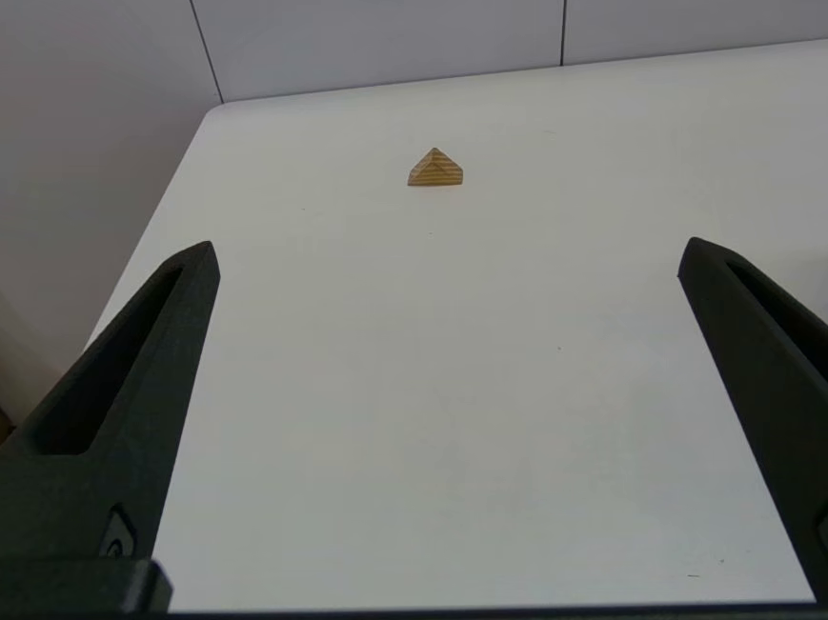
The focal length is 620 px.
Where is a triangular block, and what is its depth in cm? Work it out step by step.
Position in the image: (435, 169)
Endpoints: (413, 167), (460, 167)
Apparent size = 460 − 413 = 47 px
Actual size ≈ 4.1 cm
Depth = focal length × actual size ÷ apparent size = 620 × 4.1 ÷ 47 = 54.1 cm
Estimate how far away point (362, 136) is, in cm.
61.6
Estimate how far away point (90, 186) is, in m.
0.806
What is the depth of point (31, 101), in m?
0.726
